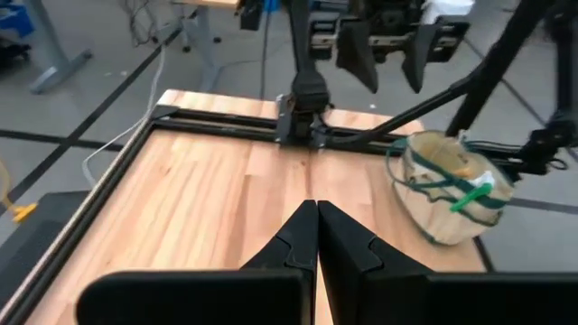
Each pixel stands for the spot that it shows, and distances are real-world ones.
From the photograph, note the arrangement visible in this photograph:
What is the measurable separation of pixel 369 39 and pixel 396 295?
0.35 meters

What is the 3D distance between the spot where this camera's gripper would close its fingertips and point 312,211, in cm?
1.7

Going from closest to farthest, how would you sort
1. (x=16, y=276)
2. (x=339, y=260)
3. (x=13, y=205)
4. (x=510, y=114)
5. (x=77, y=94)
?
(x=339, y=260) → (x=16, y=276) → (x=13, y=205) → (x=77, y=94) → (x=510, y=114)

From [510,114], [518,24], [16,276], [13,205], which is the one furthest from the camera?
[510,114]

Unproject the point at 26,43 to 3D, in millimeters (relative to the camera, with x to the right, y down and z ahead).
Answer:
(-2324, -1066, 2545)

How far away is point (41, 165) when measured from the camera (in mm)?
1703

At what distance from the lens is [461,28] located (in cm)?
33.5

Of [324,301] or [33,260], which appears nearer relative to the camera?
[324,301]

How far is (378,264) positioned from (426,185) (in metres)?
0.51

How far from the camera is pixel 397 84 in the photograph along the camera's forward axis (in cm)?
294.0

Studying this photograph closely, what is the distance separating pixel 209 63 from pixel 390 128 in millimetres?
2233

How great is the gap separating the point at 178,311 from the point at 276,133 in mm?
703

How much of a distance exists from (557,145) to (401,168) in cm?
42.5

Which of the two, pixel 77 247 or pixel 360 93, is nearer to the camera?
pixel 77 247

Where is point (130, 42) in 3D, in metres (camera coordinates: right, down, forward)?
(-1.635, -1.243, 2.945)

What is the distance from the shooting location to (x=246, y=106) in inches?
32.51

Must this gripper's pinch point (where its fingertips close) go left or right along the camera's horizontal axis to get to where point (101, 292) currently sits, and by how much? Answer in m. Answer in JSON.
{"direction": "left", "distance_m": 0.033}

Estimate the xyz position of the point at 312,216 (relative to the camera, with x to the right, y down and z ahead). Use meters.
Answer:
(0.007, 0.016, 0.089)

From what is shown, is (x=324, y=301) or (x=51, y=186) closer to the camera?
(x=324, y=301)

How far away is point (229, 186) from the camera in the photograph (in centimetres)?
61.9

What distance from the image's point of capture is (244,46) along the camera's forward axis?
10.326ft

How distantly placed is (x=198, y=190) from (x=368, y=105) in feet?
7.39

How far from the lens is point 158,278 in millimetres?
36

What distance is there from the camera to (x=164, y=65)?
269.9cm

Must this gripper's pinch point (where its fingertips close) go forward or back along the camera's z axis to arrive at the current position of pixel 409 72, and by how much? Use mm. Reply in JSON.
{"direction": "forward", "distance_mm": 214}

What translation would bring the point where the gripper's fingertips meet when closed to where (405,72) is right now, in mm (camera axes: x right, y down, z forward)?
(121, -125, 225)

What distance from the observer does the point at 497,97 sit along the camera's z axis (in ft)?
9.45
